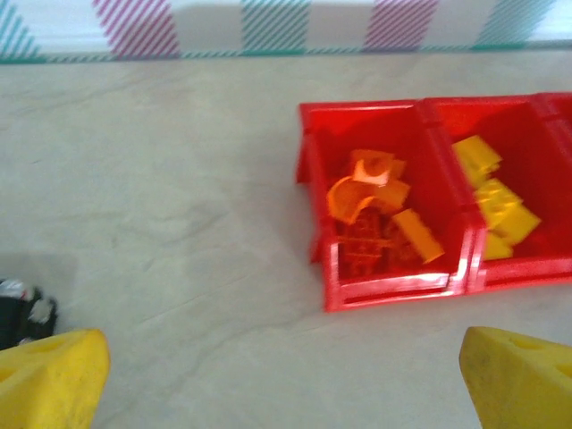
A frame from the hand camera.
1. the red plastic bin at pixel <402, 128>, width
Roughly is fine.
around 5 inches
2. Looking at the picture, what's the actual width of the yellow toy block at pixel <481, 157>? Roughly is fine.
around 2 inches
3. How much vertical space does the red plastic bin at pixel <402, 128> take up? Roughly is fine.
around 3 inches
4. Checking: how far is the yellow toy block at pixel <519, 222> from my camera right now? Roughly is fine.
around 13 inches
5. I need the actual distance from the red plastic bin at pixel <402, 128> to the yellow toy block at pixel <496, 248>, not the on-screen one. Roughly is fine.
around 6 inches
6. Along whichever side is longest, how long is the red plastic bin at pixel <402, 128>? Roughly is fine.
around 7 inches
